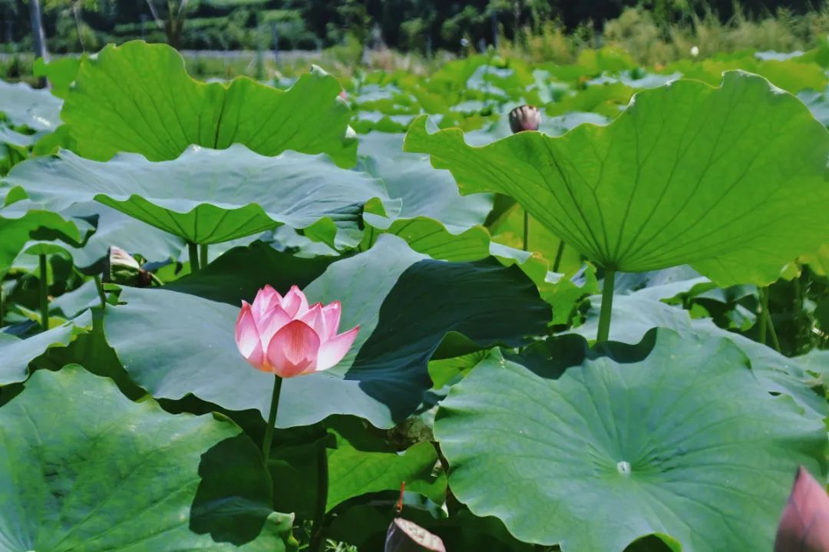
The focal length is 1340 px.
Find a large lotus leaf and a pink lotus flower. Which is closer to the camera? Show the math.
Large lotus leaf: pixel (378, 352), depth ≈ 189.4 cm
Pink lotus flower: pixel (291, 333), depth ≈ 160.9 cm
Depths: 160.9 < 189.4
Answer: pink lotus flower
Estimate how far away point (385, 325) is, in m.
1.933
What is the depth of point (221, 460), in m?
1.614
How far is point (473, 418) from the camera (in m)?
1.704
